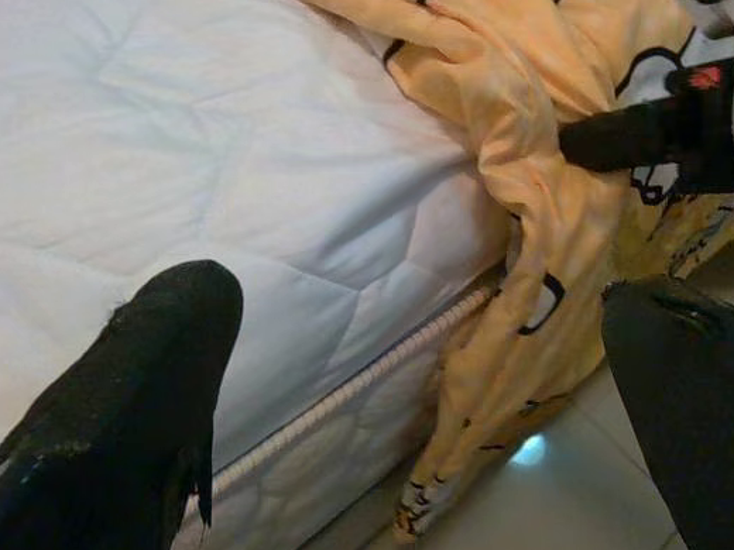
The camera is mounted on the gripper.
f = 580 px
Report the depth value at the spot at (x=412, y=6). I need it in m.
0.301 m
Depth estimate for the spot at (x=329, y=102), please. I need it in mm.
308 mm
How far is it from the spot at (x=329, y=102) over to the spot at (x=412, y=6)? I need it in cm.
6.7 cm
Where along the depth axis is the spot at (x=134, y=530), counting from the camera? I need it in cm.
6.7 cm
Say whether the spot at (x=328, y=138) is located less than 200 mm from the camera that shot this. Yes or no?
No
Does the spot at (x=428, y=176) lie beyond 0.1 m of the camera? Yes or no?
Yes
